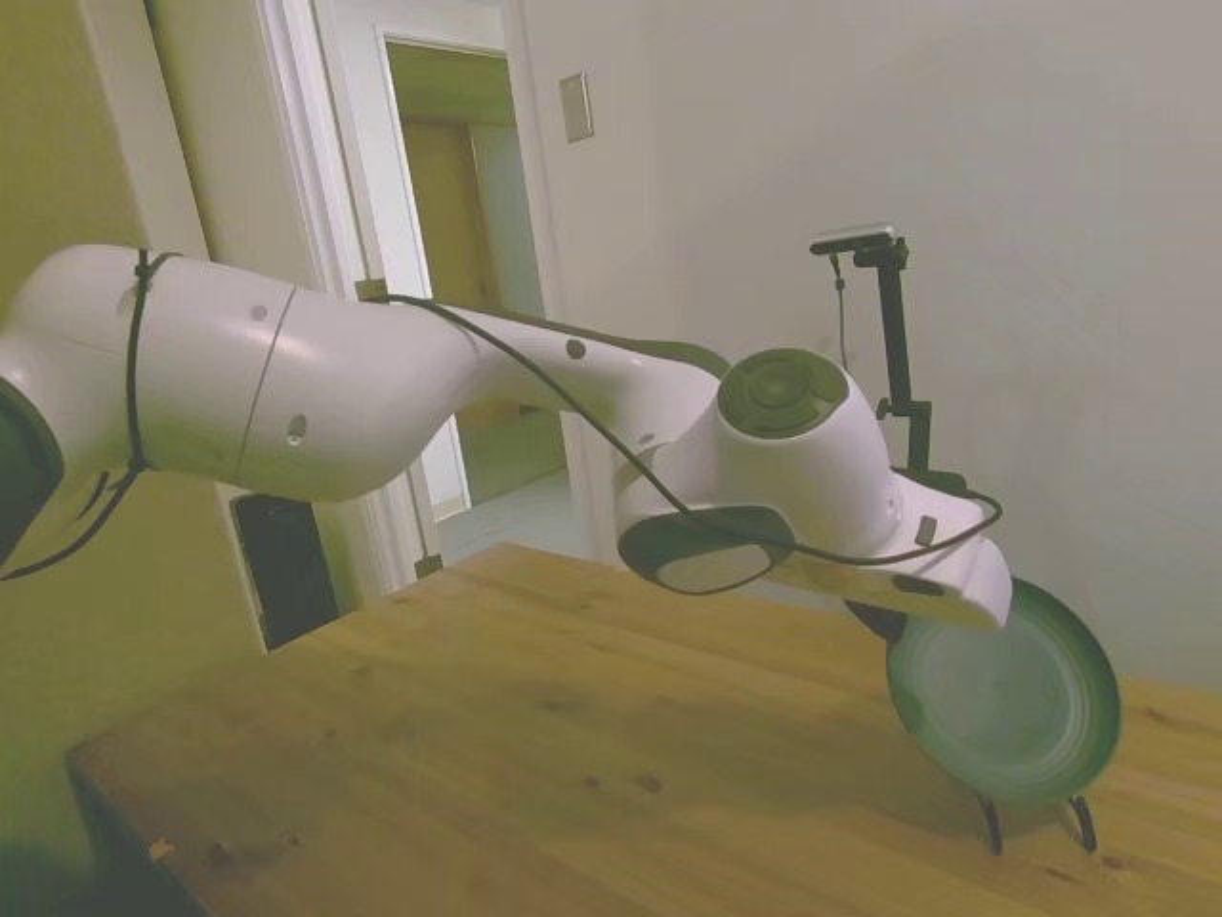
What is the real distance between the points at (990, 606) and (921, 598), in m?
0.051
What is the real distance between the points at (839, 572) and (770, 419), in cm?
14.4
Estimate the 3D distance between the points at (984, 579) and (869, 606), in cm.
12.5
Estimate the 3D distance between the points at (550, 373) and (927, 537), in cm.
26.3
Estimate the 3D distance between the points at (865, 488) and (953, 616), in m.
0.163
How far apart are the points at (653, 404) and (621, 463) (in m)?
0.046
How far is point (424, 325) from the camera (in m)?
0.419
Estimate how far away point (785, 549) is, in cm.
45.6
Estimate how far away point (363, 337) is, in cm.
38.0
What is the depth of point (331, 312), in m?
0.378
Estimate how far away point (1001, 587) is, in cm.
49.8
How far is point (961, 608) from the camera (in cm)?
51.5
